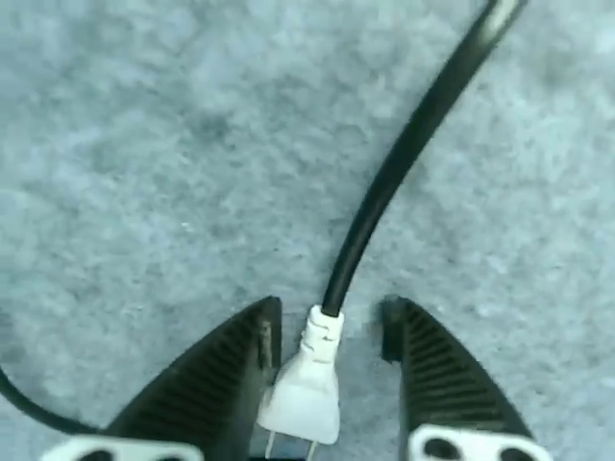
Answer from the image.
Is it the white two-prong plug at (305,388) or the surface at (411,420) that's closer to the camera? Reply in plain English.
The surface at (411,420) is nearer the lens.
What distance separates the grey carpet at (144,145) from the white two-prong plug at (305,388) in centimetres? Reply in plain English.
About 7.6 cm, straight-line.
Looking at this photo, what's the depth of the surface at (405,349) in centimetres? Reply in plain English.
That's 10.1 cm.
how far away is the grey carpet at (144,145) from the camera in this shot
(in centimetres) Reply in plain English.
Maybe 10.5 cm.
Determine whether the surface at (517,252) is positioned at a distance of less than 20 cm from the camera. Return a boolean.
True
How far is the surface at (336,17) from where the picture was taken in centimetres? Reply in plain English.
Close to 9.4 cm.
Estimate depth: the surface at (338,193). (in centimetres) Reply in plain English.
About 11.0 cm from the camera.
